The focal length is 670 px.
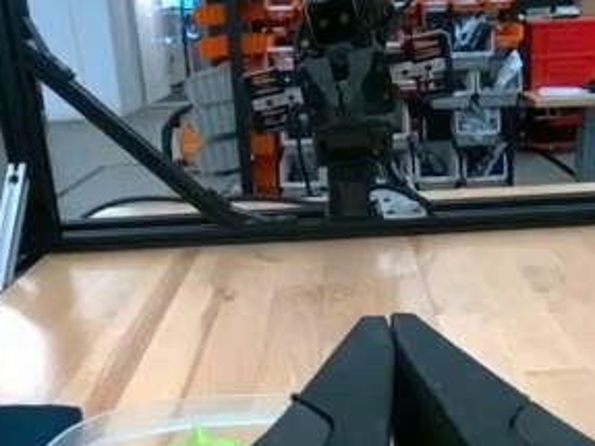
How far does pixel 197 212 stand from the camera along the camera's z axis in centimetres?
80.0

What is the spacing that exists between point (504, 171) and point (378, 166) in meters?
1.695

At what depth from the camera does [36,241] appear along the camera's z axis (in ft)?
2.480

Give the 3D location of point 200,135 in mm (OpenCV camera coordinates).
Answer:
(-446, -400, 3109)

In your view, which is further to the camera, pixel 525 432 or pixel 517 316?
pixel 517 316

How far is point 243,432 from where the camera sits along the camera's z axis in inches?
13.87

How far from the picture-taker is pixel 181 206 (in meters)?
0.844

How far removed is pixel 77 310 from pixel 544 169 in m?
3.005

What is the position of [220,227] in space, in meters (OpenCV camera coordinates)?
(-0.086, 0.005, 0.760)

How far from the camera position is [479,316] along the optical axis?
0.541m

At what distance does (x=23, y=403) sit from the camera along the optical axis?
1.523 feet

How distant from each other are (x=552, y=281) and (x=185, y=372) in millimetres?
334

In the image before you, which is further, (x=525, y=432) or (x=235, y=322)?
(x=235, y=322)

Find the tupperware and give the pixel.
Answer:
(152, 442)

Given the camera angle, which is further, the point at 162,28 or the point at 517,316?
the point at 162,28

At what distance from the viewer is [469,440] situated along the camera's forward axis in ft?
0.209

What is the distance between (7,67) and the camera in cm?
70.2

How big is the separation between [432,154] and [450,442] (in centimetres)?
239.1
